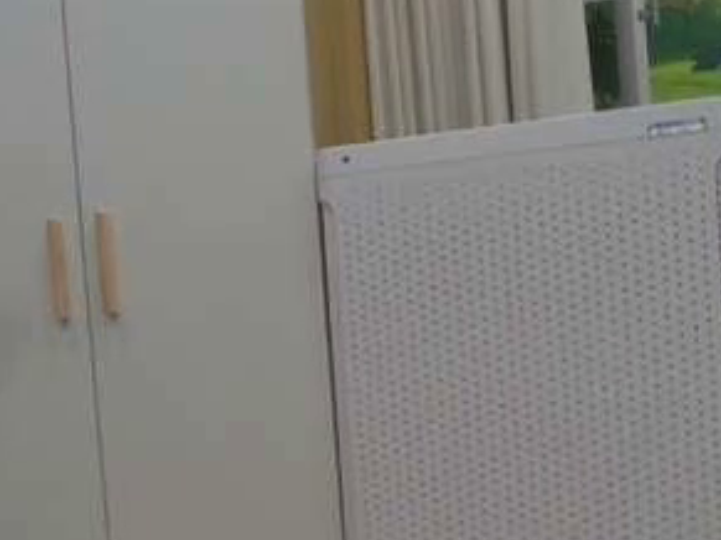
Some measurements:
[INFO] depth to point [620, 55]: 180cm.
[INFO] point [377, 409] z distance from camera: 135cm.
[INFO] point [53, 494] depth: 152cm.
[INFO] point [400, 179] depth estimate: 135cm.
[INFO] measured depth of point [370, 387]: 135cm.
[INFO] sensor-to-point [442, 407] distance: 132cm.
